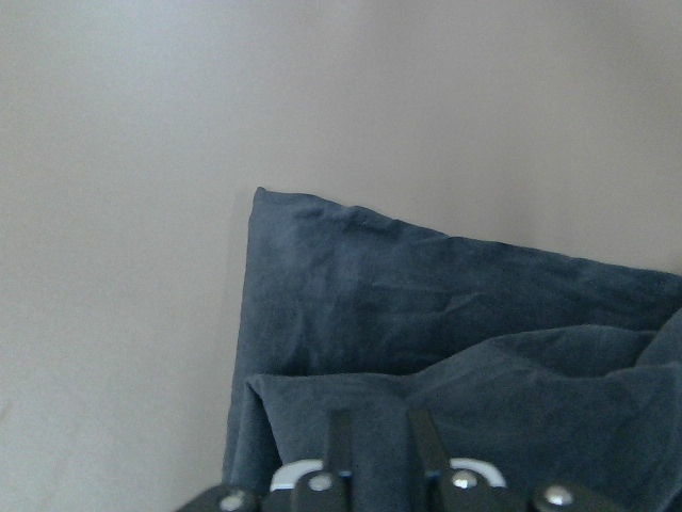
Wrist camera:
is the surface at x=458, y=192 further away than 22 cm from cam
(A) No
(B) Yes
(B) Yes

